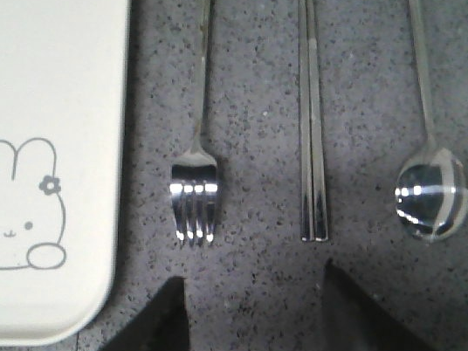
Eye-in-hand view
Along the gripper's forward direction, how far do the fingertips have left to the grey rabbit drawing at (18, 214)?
0.112m

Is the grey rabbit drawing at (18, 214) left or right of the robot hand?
left

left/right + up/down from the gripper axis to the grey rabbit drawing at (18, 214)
0.126m left; 0.024m down

